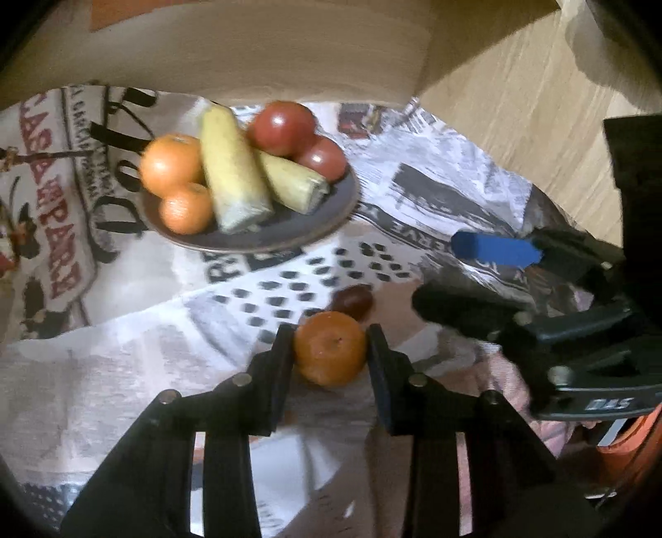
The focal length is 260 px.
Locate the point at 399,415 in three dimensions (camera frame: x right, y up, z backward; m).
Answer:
(0.021, -0.046, -0.067)

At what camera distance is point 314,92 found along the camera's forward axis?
32.0cm

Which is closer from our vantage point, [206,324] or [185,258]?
[206,324]

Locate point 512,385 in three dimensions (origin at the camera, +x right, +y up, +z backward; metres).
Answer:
(0.118, -0.077, -0.121)

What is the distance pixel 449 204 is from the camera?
258 millimetres

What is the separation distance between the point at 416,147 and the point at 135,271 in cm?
41.3

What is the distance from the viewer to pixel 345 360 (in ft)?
0.326

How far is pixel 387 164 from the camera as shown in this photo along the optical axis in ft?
0.938

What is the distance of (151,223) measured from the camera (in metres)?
0.145

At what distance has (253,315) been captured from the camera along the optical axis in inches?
5.66

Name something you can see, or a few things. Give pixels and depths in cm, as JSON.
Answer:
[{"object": "newspaper", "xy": [123, 352], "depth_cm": 10.8}, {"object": "dark plate", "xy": [265, 238], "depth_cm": 16.7}]

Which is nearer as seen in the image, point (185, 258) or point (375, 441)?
point (375, 441)

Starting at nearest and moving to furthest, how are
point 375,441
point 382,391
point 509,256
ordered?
point 382,391 < point 375,441 < point 509,256

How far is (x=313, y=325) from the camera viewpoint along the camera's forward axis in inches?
4.27

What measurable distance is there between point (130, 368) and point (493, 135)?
473 millimetres

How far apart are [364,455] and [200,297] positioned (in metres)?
0.131

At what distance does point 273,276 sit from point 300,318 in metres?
0.036

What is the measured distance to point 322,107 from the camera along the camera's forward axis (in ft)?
1.109
